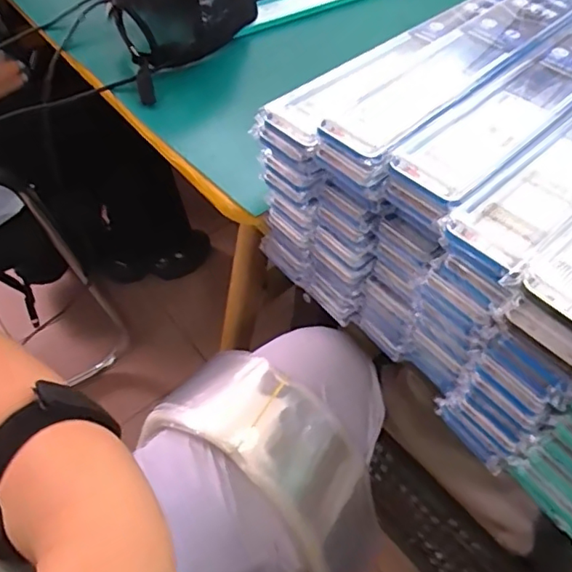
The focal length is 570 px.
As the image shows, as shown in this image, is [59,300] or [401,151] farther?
[59,300]

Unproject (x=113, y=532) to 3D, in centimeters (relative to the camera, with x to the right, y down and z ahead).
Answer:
(-6.1, 8.6, 21.3)

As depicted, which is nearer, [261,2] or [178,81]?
[178,81]

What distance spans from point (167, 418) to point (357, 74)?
36.0cm

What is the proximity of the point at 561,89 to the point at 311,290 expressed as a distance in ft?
0.932

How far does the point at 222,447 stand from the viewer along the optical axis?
1.654 ft

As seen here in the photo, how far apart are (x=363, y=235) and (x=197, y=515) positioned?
0.256 meters

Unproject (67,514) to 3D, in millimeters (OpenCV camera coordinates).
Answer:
(-81, 83, 220)

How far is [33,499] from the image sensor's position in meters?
0.230

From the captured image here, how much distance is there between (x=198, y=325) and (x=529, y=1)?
0.951 m

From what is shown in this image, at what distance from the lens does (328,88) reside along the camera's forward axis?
473 millimetres

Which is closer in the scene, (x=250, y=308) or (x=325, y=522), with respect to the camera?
(x=325, y=522)

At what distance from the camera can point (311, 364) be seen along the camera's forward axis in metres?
0.617

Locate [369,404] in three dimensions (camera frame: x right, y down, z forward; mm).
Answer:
(86, 120, 609)

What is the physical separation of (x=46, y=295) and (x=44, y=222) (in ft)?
1.599

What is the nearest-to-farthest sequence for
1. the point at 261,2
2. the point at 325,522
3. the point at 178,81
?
the point at 325,522 < the point at 178,81 < the point at 261,2

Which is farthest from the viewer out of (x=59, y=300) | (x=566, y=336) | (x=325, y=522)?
(x=59, y=300)

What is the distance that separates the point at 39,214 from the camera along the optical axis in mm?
883

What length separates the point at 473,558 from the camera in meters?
0.874

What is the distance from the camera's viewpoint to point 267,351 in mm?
617

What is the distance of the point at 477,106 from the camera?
1.409 feet

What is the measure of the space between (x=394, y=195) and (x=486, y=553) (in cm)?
64.9

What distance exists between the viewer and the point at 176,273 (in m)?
1.416
